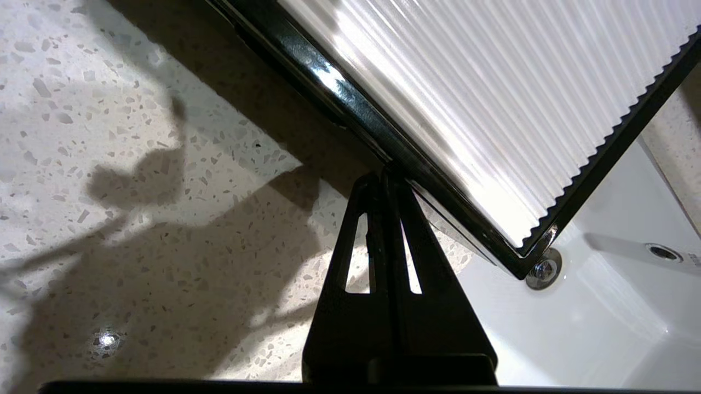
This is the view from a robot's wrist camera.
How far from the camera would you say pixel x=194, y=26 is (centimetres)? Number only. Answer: 14.0
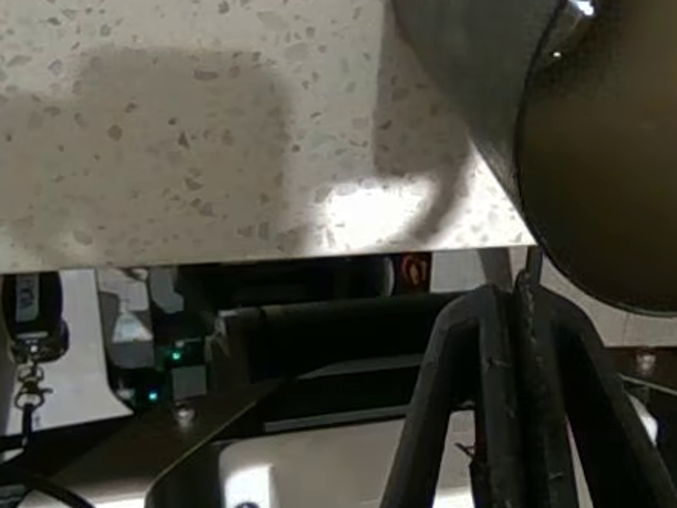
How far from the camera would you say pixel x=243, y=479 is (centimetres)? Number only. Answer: 41.9
